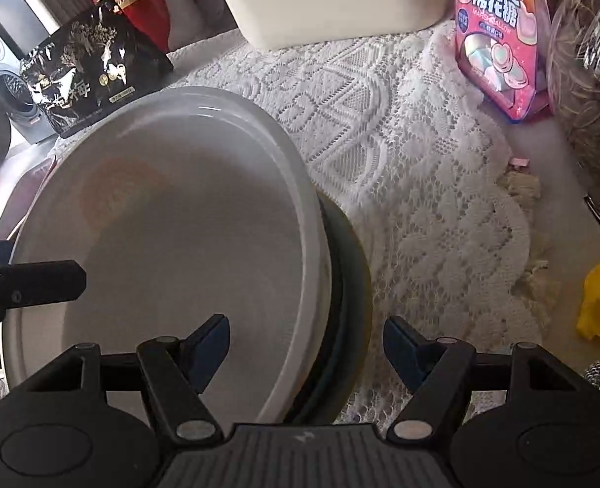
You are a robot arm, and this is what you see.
- the spot at <236, 476> depth value: 45 millimetres
- the spot at <35, 68> camera range: 407 millimetres
- shallower of the spot at <504, 213> and the spot at <559, 286>: the spot at <559, 286>
- the spot at <78, 1> z distance from camera: 1118 millimetres
- estimated depth of the spot at <270, 100>: 336 millimetres
- camera-to-spot at <359, 216> distance: 228 millimetres
- d(the spot at <236, 476>, the spot at <359, 216>): 195 millimetres
- spatial distance the spot at <35, 68> to the spot at <504, 213>: 620 millimetres
